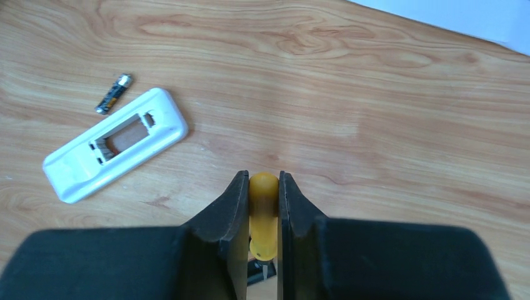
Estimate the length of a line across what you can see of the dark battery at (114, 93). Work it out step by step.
True size ≈ 4.3 cm
Endpoints: (99, 113), (128, 75)
Size in the image = √((128 − 99)² + (113 − 75)²) = 48 px
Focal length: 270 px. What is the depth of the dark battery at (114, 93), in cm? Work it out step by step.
Depth = focal length × true size / size in the image = 270 × 4.3 / 48 = 24.2 cm
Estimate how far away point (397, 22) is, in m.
0.223
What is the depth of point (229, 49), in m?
0.235
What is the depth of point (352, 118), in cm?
22.9
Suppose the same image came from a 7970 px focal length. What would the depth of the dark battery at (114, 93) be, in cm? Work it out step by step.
Depth = focal length × true size / size in the image = 7970 × 4.3 / 48 = 714.0 cm
